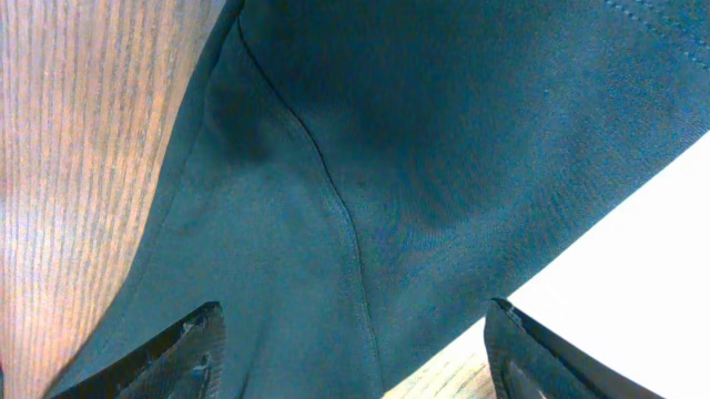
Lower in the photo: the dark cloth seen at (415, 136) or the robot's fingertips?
The robot's fingertips are lower in the photo.
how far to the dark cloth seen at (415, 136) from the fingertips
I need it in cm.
Close to 6.3 centimetres.
